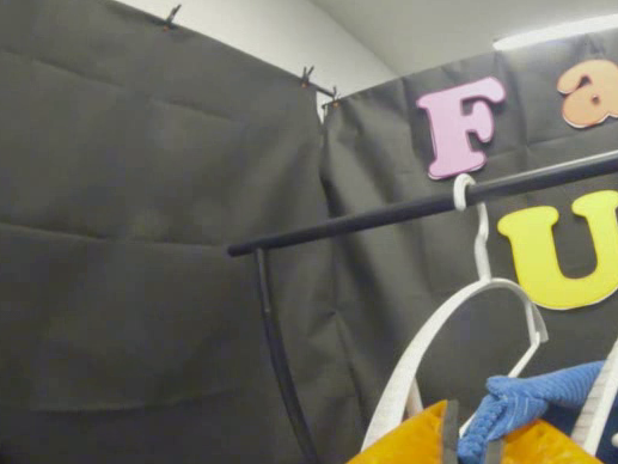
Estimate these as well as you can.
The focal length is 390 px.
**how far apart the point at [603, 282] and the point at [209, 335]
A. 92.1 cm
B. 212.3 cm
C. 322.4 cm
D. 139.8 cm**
A

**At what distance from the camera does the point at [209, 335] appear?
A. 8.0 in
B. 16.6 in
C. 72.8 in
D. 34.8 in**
D

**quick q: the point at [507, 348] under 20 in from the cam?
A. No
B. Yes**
A

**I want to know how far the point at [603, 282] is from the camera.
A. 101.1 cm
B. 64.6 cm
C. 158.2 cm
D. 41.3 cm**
B

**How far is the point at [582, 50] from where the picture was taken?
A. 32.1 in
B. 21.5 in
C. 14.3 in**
A

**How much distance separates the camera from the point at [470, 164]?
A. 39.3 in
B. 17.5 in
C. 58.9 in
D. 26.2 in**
A

